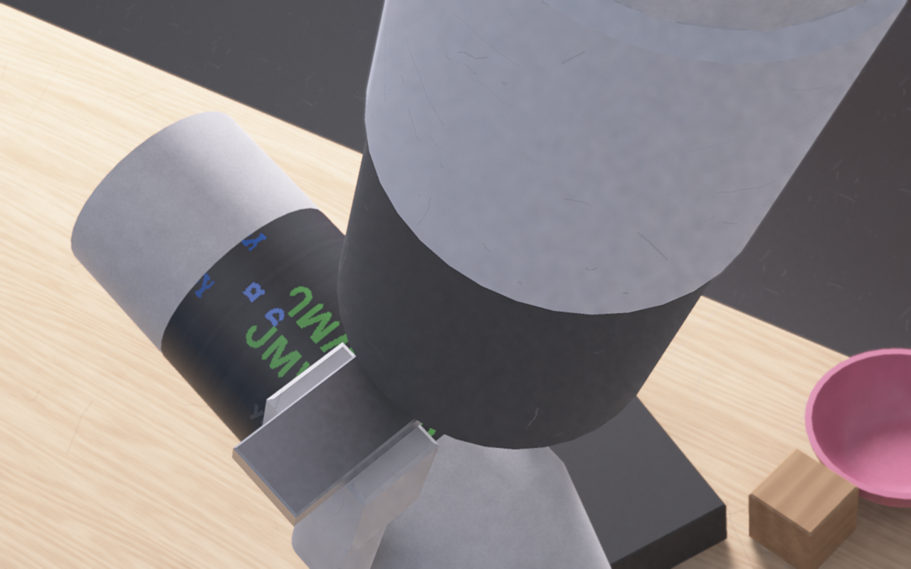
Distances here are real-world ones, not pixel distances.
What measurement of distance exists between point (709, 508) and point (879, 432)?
9.9cm

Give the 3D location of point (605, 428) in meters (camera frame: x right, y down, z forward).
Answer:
(0.068, 0.065, 0.730)

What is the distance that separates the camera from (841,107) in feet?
6.17

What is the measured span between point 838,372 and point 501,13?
549mm

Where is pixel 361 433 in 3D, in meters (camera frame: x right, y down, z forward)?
(-0.019, 0.030, 0.321)

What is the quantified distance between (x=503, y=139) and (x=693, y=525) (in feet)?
1.59

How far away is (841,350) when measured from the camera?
64.24 inches

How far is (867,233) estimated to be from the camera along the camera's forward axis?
173.7cm

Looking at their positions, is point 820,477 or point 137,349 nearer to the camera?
point 820,477

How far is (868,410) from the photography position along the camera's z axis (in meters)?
0.74

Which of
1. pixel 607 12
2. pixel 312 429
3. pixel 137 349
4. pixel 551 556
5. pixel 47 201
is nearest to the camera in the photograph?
pixel 607 12

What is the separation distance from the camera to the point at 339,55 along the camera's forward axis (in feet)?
6.82

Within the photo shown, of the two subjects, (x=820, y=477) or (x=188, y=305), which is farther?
(x=820, y=477)

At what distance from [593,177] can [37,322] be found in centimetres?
68.0

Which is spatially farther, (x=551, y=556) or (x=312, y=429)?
(x=551, y=556)

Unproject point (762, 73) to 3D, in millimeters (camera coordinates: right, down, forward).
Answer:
(40, -27, 210)

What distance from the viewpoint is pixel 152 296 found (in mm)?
433

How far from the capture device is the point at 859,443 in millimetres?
733

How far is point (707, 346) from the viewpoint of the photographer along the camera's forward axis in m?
0.79

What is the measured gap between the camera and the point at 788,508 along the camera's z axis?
679mm

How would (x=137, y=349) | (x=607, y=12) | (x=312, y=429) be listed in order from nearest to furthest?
(x=607, y=12) < (x=312, y=429) < (x=137, y=349)

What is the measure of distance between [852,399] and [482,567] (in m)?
0.38

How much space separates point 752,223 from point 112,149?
74.3cm
